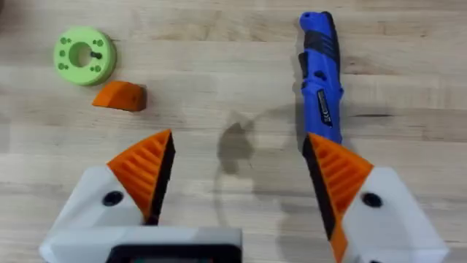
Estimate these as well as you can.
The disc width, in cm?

9.2

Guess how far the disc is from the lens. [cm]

41.3

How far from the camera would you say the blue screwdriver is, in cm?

35.2

